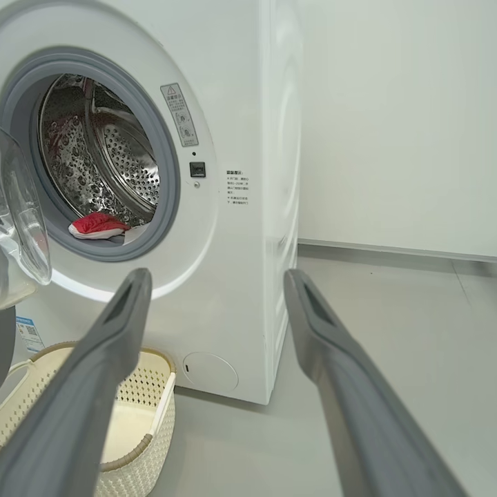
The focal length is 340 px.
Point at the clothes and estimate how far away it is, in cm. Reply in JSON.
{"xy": [98, 225], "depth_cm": 62.5}
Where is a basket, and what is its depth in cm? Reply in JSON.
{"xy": [135, 413], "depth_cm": 64.5}
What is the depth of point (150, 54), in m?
0.387
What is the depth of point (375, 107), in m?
0.802
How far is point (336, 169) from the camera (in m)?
0.903
